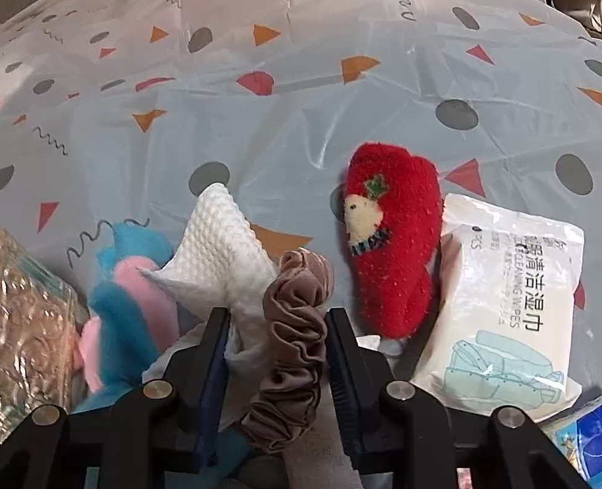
<question>Which of the spot at 521,331 and the spot at 373,121 is at the front, depth-wise?
(A) the spot at 373,121
(B) the spot at 521,331</question>
<answer>B</answer>
<question>From where this photo was taken, how far away is the spot at 580,103?
(A) 480 mm
(B) 232 mm</question>
<answer>B</answer>
<question>Estimate the camera's range to the spot at 246,399.
(A) 380 mm
(B) 205 mm
(C) 111 mm
(D) 704 mm</question>
<answer>C</answer>
<question>Does the spot at 376,488 sit beyond the 70 mm mark from the camera?
(A) Yes
(B) No</question>
<answer>A</answer>
<question>Figure out whether the spot at 306,376 or the spot at 309,191 is nearer the camera.
(A) the spot at 309,191
(B) the spot at 306,376</question>
<answer>B</answer>
